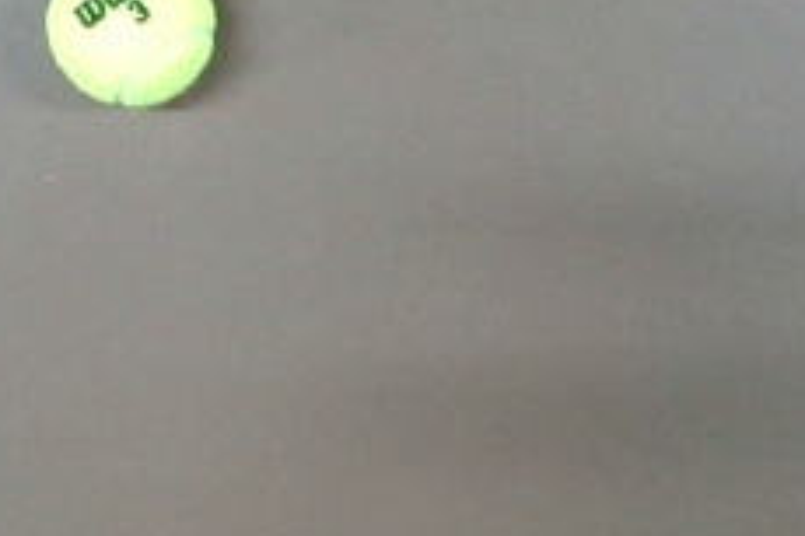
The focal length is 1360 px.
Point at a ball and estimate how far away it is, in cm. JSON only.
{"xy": [134, 12], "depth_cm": 53.4}
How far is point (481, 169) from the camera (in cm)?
60.7
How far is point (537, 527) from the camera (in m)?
0.631
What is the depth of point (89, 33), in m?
0.538
